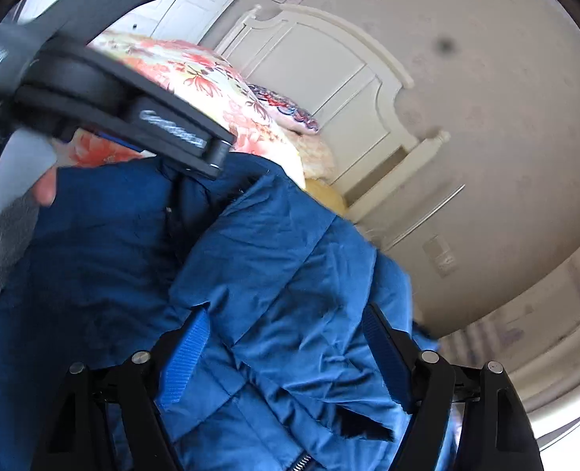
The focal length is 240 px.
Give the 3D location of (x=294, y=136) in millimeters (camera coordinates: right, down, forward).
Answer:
(17, -359, 835)

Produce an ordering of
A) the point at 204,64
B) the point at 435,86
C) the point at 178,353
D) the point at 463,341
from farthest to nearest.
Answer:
the point at 435,86
the point at 463,341
the point at 204,64
the point at 178,353

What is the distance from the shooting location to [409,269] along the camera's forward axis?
988 millimetres

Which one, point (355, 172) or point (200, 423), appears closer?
point (200, 423)

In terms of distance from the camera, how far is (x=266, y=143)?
1.127 ft

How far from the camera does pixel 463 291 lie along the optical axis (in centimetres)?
86.6

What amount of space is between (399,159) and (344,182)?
0.273 meters

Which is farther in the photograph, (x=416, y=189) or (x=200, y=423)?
(x=416, y=189)

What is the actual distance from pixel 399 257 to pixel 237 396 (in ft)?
3.355

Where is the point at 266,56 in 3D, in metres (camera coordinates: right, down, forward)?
(-0.135, -1.089, 1.182)

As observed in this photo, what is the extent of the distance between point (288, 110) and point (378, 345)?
89.2 centimetres

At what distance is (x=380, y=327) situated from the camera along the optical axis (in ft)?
0.295

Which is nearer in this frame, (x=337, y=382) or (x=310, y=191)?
(x=337, y=382)

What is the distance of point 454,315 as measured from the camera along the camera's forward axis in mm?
889

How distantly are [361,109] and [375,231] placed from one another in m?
0.566

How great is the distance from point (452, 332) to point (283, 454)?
1144 millimetres

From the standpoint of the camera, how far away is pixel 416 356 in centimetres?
6.9

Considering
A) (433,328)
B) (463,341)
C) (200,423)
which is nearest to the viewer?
(200,423)

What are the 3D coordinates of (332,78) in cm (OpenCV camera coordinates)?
(20.8, -78.0, 101.2)

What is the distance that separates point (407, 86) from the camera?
849 millimetres

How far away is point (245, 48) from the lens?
49.47 inches

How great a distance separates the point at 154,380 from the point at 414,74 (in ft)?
4.203

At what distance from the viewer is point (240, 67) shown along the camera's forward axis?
1292 millimetres
